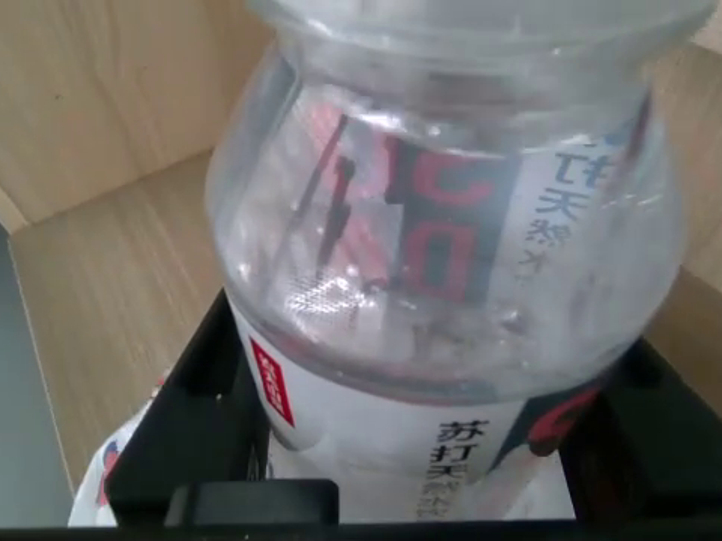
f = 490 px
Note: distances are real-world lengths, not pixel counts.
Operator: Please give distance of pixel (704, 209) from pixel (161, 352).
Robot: 42.7 cm.
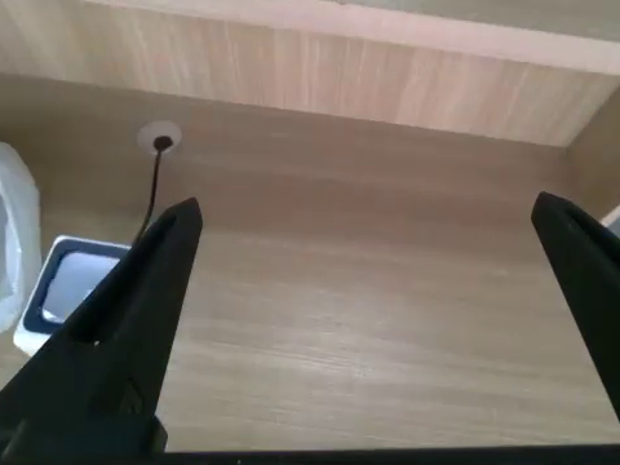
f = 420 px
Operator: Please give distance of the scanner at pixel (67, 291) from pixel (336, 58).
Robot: 39.1 cm.
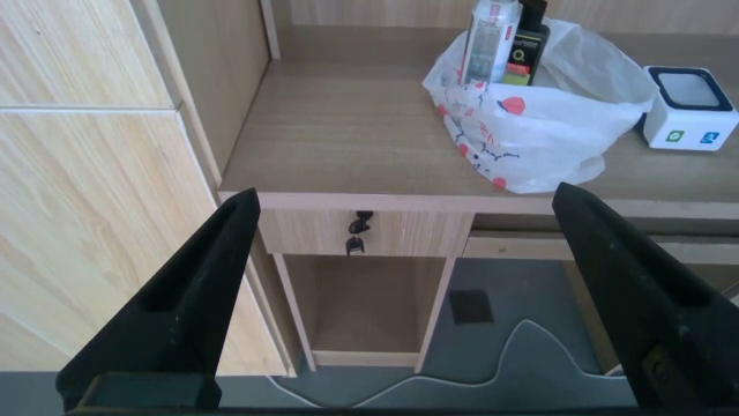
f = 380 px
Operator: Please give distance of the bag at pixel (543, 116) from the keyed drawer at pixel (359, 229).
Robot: 25.4 cm.
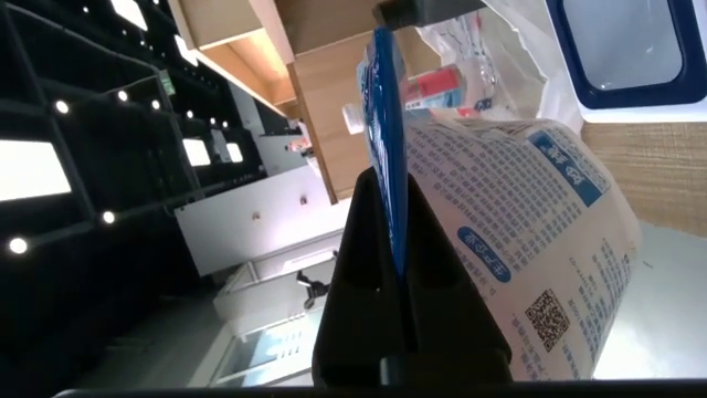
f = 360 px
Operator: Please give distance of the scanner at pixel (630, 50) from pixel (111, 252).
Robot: 459.0 cm.
